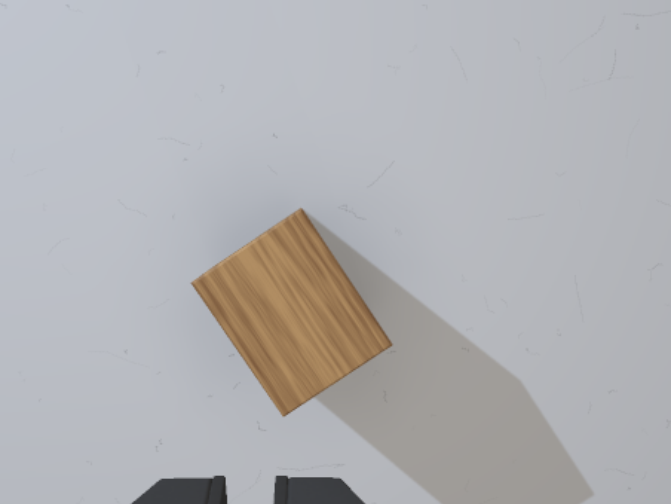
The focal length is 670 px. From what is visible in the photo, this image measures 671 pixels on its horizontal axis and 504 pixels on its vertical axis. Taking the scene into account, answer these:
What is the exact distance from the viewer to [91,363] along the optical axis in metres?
0.217

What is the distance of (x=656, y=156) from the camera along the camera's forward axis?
223mm

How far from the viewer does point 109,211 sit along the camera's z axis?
0.214 metres

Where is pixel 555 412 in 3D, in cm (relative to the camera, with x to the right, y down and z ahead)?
(7.4, 5.4, 22.7)

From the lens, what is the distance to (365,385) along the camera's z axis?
223 millimetres

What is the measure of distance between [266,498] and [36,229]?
11.7 centimetres

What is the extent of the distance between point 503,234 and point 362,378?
0.066 meters

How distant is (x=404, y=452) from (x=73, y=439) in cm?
11.1

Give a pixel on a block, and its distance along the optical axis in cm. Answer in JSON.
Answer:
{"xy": [291, 312], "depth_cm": 17.3}

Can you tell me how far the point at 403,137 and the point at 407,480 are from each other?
0.115 m

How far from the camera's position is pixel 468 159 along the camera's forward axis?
8.64 inches

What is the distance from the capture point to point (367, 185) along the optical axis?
0.218 meters

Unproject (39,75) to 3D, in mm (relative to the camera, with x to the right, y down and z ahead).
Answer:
(-95, -56, 210)

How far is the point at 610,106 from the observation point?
221 millimetres

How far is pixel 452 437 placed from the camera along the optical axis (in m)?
0.226
